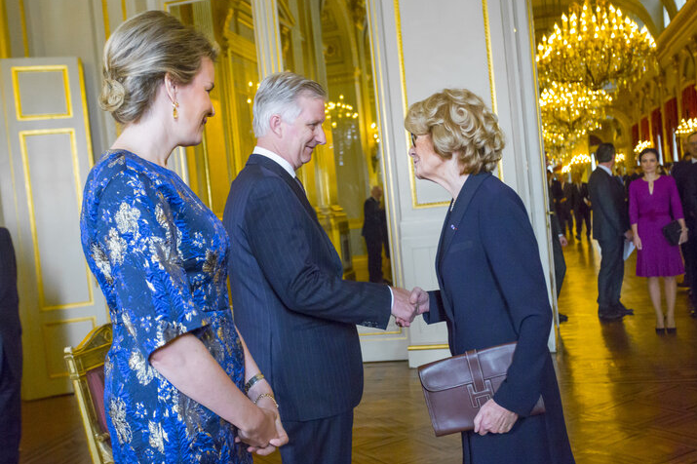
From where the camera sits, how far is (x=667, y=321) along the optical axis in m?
5.66

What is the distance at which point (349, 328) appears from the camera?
6.44 feet

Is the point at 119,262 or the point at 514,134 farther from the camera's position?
the point at 514,134

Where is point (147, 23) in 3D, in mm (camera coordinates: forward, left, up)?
(1249, 383, 397)

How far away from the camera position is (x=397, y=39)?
16.6ft

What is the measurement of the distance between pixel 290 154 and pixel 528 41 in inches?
151

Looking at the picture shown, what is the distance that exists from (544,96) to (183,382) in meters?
14.1

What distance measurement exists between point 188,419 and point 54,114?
501 centimetres

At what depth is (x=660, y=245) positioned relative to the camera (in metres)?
5.72

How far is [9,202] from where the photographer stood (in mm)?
5444

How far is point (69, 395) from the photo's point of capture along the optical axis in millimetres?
5601

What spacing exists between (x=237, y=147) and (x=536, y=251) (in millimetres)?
4841

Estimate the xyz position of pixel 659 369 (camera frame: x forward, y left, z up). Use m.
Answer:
(4.56, -2.15, -0.96)

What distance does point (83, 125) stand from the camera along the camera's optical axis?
5.57 metres

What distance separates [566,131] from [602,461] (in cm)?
1681

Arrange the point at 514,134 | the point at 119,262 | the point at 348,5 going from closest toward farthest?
the point at 119,262, the point at 514,134, the point at 348,5

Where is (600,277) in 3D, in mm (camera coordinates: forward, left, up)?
(6502, -2487, -448)

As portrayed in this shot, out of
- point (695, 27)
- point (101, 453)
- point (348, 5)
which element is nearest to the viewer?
point (101, 453)

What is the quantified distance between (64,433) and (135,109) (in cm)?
382

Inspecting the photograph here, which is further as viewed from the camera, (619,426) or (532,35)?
(532,35)

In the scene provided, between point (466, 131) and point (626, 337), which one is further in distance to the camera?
point (626, 337)

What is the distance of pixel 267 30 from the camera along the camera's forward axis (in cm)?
571

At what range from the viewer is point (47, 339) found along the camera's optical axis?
5.51 meters
